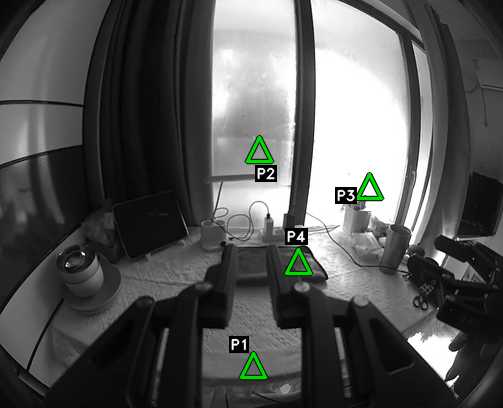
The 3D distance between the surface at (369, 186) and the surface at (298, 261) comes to 69.8cm.
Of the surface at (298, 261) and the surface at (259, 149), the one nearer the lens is the surface at (298, 261).
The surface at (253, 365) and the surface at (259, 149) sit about 77.6cm from each other.
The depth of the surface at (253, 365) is 26.1cm.
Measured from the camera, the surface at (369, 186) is 94.0cm away.
